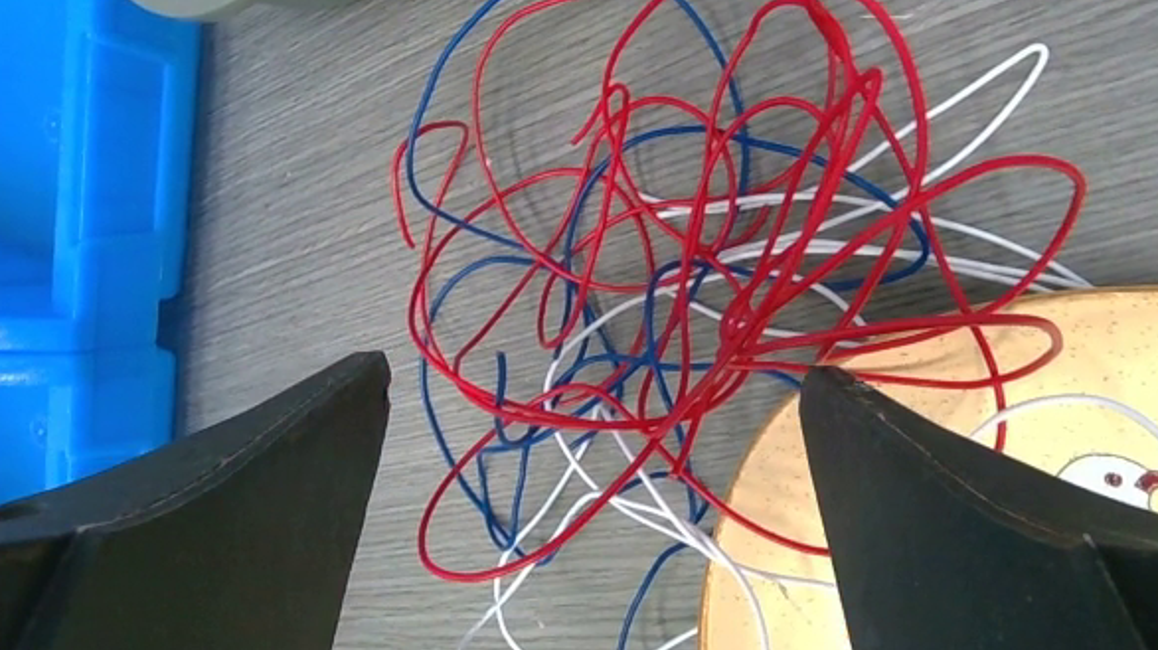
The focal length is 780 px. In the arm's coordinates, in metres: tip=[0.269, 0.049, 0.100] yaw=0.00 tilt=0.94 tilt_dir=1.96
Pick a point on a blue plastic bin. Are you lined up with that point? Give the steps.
Blue plastic bin: at (82, 78)
Spot straight below the gripper: (730, 339)
Gap right in the image: about -0.213 m
Gap up in the image: about 0.085 m
Image right, in the arm's axes = (cos(yaw), sin(yaw)) = (cos(0.00), sin(0.00)) = (1.000, 0.000)
Image up, in the arm's axes = (-sin(yaw), cos(yaw)) = (0.000, 1.000)
Move = gap right * image right + gap up * image up = -0.213 * (1.000, 0.000) + 0.085 * (0.000, 1.000) = (-0.213, 0.085) m
Goal = tip + move = (0.269, 0.049) + (-0.213, 0.085) = (0.056, 0.134) m
Length of the move = sqrt((-0.213)^2 + 0.085^2) = 0.229 m
Lined up (within 0.02 m)? 0.229 >= 0.02, so no
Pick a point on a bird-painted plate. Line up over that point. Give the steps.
Bird-painted plate: at (1153, 350)
Spot straight below the gripper: (730, 339)
Gap right in the image: about 0.100 m
Gap up in the image: about 0.005 m
Image right, in the arm's axes = (cos(yaw), sin(yaw)) = (cos(0.00), sin(0.00)) = (1.000, 0.000)
Image up, in the arm's axes = (-sin(yaw), cos(yaw)) = (0.000, 1.000)
Move = gap right * image right + gap up * image up = 0.100 * (1.000, 0.000) + 0.005 * (0.000, 1.000) = (0.100, 0.005) m
Goal = tip + move = (0.269, 0.049) + (0.100, 0.005) = (0.369, 0.054) m
Length of the move = sqrt(0.100^2 + 0.005^2) = 0.100 m
Lined up already (within 0.02 m)? 0.100 >= 0.02, so no
